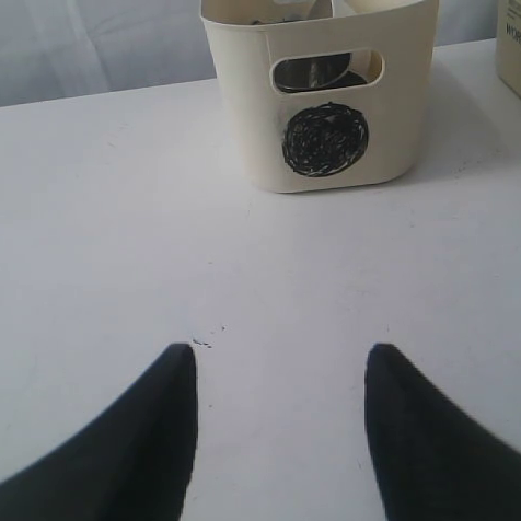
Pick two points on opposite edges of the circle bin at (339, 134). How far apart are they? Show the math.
Physical size: about 15.3 cm
Edge pixels: (222, 96), (425, 96)
Size in the image = 425 - 222 = 203 px
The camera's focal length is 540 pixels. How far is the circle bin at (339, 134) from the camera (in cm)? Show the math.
Distance from the camera = focal length * physical size / size in the image = 540 * 15.3 / 203 = 40.7 cm
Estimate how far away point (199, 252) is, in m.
0.40
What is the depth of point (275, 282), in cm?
36.7
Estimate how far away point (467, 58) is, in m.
0.66
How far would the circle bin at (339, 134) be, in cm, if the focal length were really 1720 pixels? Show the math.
Distance from the camera = focal length * physical size / size in the image = 1720 * 15.3 / 203 = 129.6 cm
